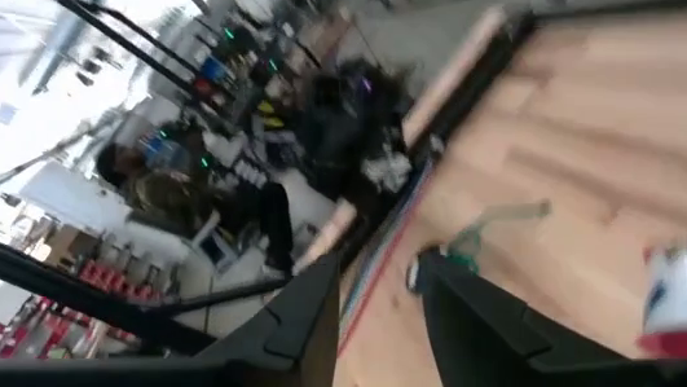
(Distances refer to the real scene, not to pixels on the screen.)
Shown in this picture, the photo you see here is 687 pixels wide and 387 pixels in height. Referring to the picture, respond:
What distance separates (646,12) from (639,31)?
2.6cm

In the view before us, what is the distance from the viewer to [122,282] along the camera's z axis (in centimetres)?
443.2

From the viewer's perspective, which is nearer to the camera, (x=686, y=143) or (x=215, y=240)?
(x=686, y=143)

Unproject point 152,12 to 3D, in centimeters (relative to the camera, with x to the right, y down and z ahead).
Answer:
(-192.1, -181.7, 415.1)

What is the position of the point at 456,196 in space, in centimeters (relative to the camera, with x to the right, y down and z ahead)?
(15.2, 0.3, 56.4)

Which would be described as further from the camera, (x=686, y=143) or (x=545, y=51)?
(x=545, y=51)

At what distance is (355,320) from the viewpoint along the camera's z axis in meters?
0.59

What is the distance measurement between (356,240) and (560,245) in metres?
0.34

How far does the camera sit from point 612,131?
0.41 meters

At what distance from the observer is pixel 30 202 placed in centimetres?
434.6

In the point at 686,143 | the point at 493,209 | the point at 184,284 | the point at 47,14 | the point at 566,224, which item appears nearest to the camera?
the point at 686,143

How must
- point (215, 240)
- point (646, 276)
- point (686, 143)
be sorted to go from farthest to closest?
point (215, 240) > point (686, 143) > point (646, 276)

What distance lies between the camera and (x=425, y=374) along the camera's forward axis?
1.427 ft

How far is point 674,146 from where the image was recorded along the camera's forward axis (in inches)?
13.73

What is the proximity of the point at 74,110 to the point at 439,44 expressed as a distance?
3.82m

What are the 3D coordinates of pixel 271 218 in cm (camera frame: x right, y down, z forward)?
(-43.2, 14.6, 248.7)

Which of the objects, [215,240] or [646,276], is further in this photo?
[215,240]

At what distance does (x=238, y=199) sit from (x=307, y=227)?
2.001ft

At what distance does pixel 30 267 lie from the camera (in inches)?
22.52

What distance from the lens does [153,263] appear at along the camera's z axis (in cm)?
493.8

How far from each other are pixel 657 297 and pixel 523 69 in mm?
459

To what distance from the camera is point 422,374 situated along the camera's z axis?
43.8 centimetres

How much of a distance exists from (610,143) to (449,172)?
231 millimetres
